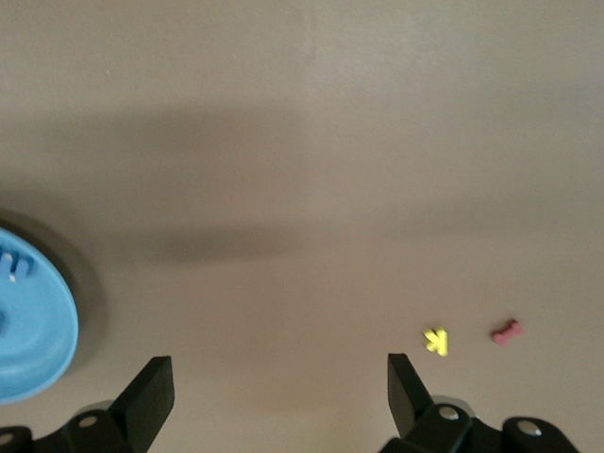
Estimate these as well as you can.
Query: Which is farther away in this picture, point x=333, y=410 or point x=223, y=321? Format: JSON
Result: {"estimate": "point x=333, y=410"}
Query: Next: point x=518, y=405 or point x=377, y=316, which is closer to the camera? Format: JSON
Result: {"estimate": "point x=377, y=316"}
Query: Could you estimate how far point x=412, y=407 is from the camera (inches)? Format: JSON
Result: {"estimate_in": 4.5}
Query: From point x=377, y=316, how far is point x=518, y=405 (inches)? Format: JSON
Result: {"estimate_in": 9.5}
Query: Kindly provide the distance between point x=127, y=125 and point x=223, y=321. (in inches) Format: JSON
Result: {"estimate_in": 8.1}
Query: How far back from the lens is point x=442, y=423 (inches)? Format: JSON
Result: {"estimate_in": 3.9}
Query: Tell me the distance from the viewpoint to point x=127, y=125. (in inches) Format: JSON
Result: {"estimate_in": 11.9}
